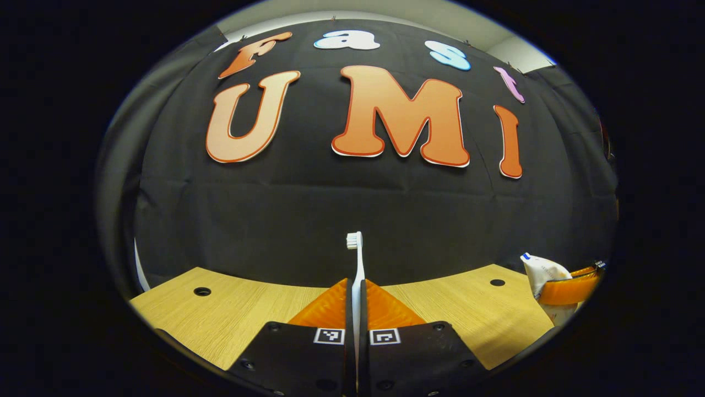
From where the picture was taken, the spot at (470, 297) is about 322 mm away.
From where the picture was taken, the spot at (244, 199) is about 388 mm away.
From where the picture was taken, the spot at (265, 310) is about 299 mm away.
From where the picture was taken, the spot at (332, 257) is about 423 mm away.
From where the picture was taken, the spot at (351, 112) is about 365 mm away.
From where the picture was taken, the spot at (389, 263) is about 435 mm away.
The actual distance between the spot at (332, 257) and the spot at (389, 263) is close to 152 mm.
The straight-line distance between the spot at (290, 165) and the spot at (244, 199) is 158 mm.
